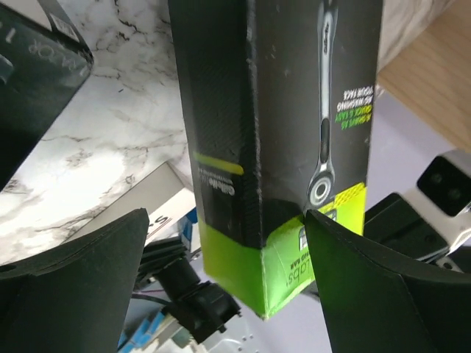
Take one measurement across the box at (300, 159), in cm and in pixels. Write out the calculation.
Actual span ≈ 10.3 cm
Opposite edges: (192, 159), (368, 159)
Span in the image = 368 − 192 = 176 px
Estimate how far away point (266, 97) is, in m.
0.111
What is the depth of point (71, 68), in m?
0.085
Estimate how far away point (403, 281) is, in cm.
6.1
